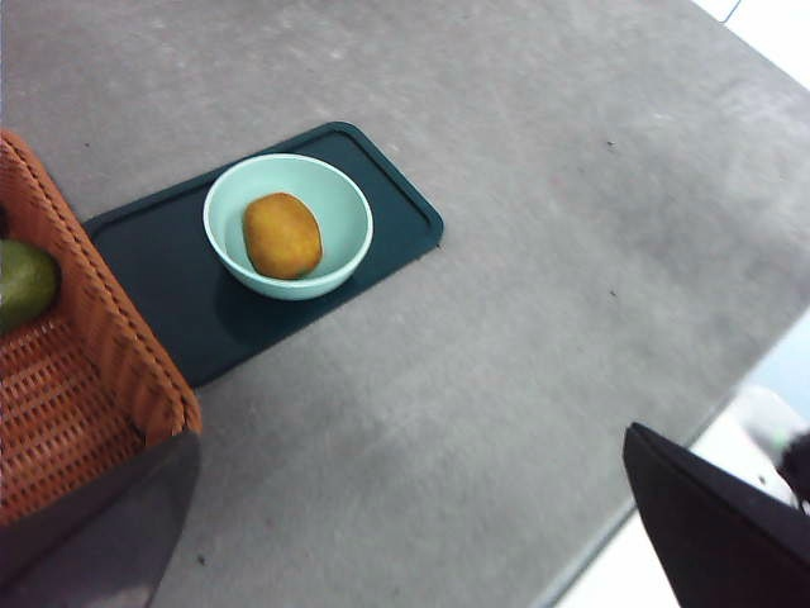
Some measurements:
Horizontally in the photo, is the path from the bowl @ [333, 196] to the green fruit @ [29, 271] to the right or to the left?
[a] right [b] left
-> b
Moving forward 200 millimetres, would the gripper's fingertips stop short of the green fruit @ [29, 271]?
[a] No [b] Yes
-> b
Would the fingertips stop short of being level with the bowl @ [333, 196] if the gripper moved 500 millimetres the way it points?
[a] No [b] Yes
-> a
